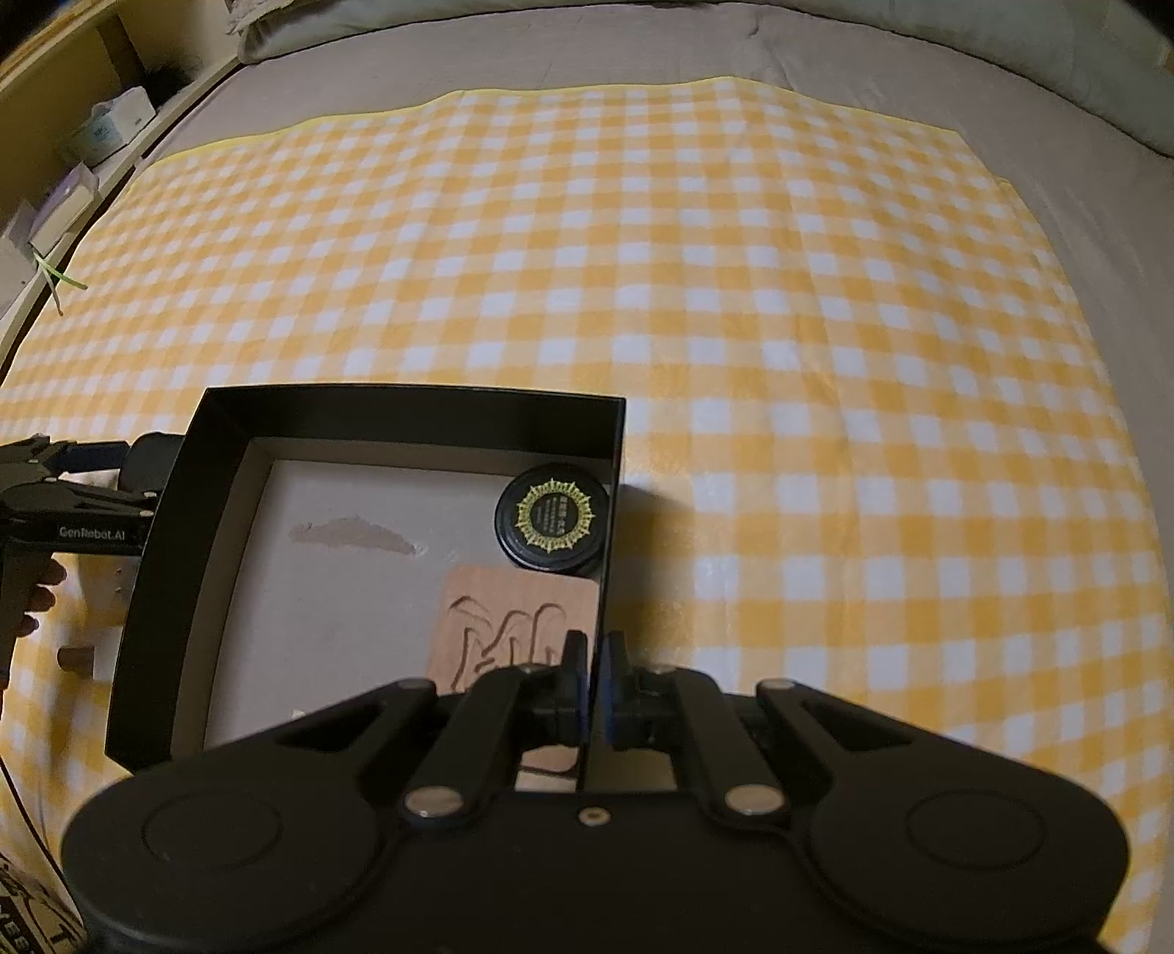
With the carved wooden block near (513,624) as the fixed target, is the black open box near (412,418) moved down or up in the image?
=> Down.
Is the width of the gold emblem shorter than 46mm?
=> Yes.
